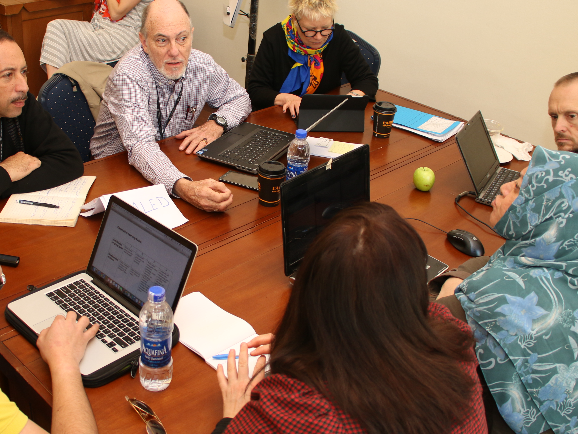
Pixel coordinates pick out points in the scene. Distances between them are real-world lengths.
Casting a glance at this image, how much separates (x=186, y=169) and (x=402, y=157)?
926 millimetres

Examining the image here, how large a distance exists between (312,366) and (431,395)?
7.4 inches

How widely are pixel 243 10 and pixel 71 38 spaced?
1.34 m

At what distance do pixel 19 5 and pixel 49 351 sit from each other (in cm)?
345

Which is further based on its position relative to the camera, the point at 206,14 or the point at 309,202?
the point at 206,14

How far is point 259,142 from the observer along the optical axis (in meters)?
2.39

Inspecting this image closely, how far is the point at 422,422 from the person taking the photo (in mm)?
916

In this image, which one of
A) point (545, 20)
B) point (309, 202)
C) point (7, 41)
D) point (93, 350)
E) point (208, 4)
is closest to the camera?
point (93, 350)

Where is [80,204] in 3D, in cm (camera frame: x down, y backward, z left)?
(-4, -182, 68)

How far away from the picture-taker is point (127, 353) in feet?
4.19

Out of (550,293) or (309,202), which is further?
(309,202)

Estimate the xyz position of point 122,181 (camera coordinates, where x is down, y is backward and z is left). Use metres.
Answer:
(-0.13, -2.02, 0.60)

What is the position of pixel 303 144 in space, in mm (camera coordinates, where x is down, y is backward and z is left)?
(-264, -2117, -50)

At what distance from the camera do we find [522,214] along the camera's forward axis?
1454 millimetres

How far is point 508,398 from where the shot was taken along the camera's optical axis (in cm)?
135

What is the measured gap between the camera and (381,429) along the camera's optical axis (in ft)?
2.93

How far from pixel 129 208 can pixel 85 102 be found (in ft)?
4.16

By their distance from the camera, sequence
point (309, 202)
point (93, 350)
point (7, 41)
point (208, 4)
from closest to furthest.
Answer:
point (93, 350)
point (309, 202)
point (7, 41)
point (208, 4)

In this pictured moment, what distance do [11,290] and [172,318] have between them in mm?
509

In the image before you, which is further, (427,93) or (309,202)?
(427,93)

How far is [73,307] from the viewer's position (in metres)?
1.38

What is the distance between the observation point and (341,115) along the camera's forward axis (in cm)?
261

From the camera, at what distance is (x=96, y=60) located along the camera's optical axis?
397 centimetres
